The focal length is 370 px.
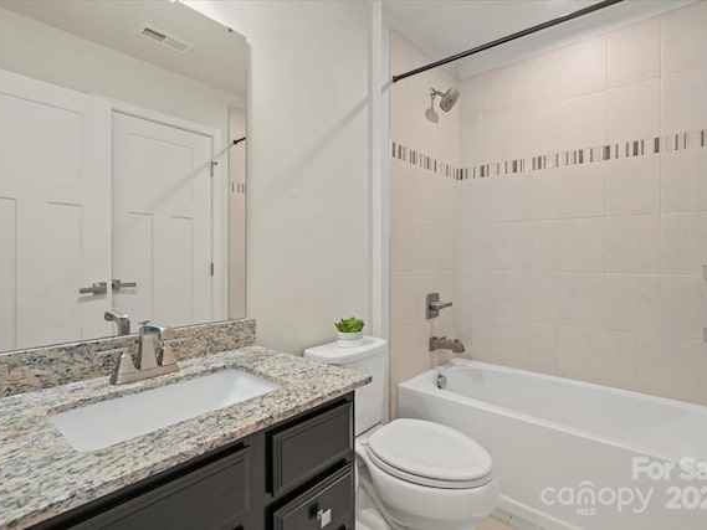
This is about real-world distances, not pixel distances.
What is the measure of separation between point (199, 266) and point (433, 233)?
1505mm

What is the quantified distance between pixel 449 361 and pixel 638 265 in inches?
48.4

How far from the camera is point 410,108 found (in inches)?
84.9

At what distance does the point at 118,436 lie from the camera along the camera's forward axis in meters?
0.91

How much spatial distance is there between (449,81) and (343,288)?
5.43 ft

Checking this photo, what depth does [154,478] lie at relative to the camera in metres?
0.64

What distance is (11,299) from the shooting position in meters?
0.93

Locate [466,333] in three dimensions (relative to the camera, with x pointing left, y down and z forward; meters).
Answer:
(-0.80, 0.48, 2.60)

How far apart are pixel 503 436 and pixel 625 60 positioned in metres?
2.07

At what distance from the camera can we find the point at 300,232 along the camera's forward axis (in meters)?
1.60

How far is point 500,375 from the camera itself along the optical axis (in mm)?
2334

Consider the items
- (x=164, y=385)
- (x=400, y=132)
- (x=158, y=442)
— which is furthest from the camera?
(x=400, y=132)

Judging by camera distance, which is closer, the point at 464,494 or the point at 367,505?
the point at 464,494

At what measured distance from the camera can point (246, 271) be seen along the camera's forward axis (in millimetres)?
1415

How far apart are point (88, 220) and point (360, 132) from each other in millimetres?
1299

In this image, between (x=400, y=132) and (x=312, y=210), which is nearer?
(x=312, y=210)

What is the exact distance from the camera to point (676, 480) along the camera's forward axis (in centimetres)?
133

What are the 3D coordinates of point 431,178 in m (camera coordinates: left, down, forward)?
(-0.50, -0.55, 2.35)

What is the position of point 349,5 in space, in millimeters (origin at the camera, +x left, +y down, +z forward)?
(16, -1276, 1831)

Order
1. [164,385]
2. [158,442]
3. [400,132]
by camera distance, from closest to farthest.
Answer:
[158,442] < [164,385] < [400,132]

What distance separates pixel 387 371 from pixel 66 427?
1466 millimetres

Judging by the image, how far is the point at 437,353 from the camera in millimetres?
2451

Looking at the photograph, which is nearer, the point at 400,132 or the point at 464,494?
the point at 464,494
